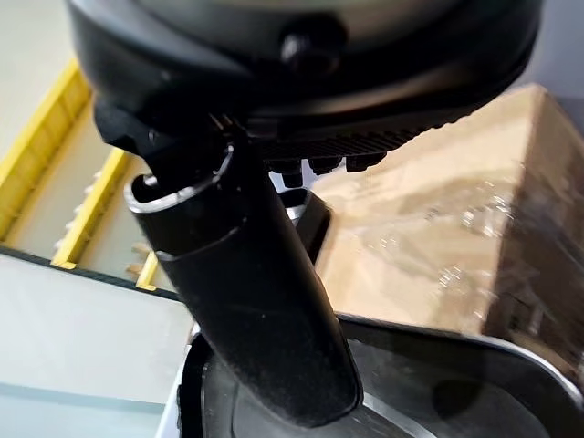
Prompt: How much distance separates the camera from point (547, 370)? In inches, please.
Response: 4.2 in

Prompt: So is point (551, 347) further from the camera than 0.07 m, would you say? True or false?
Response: True

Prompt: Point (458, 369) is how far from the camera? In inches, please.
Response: 5.1 in

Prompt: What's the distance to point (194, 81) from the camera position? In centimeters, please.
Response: 4.7 cm

